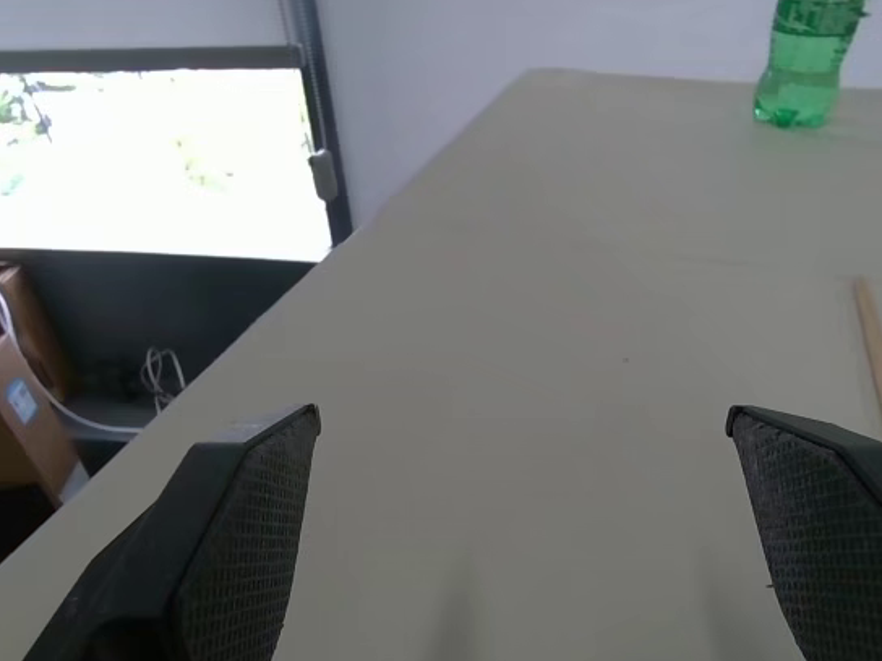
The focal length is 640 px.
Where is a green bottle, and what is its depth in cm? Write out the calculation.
Position in the image: (817, 20)
Edge pixels: (771, 45), (841, 62)
Span in the image = sqrt((841 - 771)^2 + (62 - 45)^2) = 72 px
True span ≈ 5.5 cm
Distance from the camera = focal length * true span / span in the image = 640 * 5.5 / 72 = 48.9 cm
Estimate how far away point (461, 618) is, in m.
0.170
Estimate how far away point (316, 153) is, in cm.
99.5
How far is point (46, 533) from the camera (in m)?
0.198
